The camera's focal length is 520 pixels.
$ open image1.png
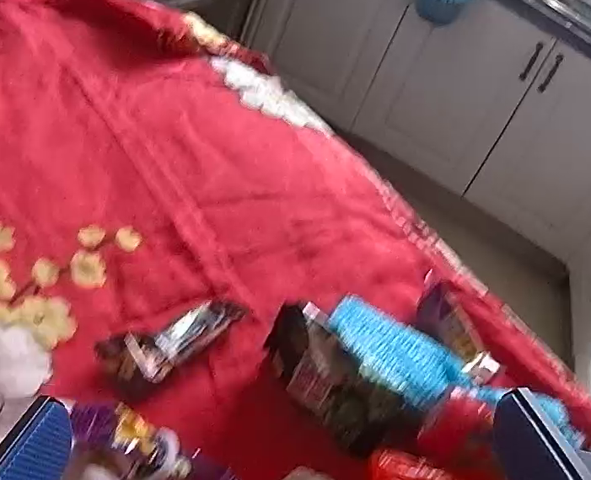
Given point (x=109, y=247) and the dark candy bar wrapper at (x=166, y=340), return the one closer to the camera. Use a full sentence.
Comparing how far point (x=109, y=247) and the dark candy bar wrapper at (x=166, y=340) are from the camera, the nearer is the dark candy bar wrapper at (x=166, y=340).
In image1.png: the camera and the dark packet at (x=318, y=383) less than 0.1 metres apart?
No.
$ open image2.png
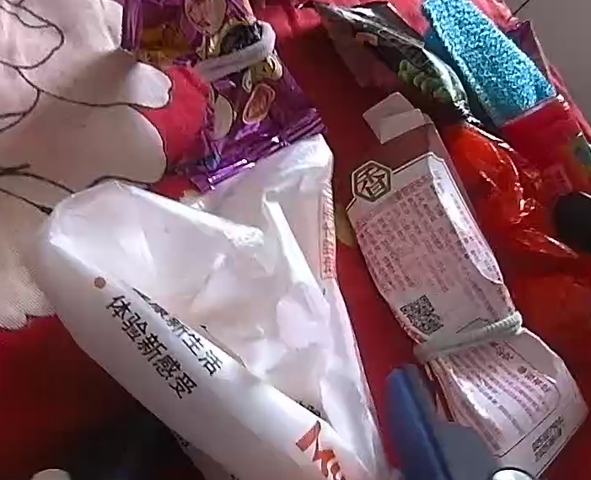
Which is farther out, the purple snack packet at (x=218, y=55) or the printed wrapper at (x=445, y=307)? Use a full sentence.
When the purple snack packet at (x=218, y=55) and the printed wrapper at (x=445, y=307) are compared by camera distance, the farther is the printed wrapper.
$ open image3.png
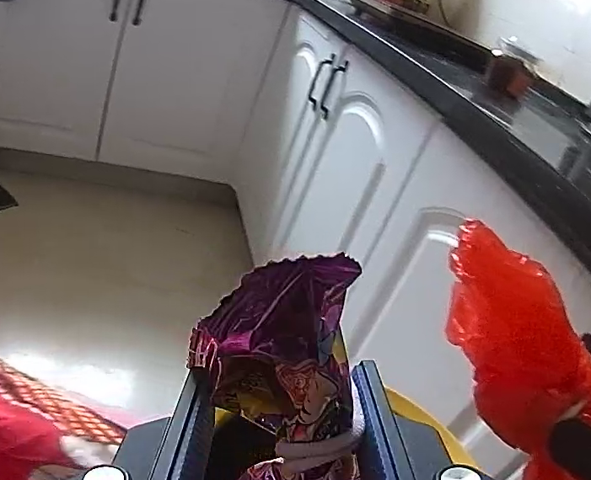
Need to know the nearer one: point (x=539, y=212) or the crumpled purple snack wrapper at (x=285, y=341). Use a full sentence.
Comparing point (x=539, y=212) with the crumpled purple snack wrapper at (x=285, y=341), the nearer to the camera is the crumpled purple snack wrapper at (x=285, y=341).
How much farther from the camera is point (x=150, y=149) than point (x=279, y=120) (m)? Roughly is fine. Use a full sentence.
Compared with point (x=279, y=120), point (x=150, y=149) is farther from the lens by 0.19 metres.
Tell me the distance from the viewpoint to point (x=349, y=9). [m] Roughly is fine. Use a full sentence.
The estimated depth of point (x=349, y=9) from the camera is 1.07 metres.
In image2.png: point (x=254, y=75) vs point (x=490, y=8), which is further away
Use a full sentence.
For point (x=254, y=75) versus point (x=490, y=8), the deeper object is point (x=490, y=8).
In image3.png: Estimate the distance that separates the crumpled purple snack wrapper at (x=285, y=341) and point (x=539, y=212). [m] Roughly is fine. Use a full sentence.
In the real scene, the crumpled purple snack wrapper at (x=285, y=341) and point (x=539, y=212) are separated by 0.43 metres, point to point.
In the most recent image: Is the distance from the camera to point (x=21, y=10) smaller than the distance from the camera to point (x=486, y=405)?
No.
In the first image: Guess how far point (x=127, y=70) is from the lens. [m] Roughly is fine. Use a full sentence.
From the lens, point (x=127, y=70) is about 0.44 metres away.
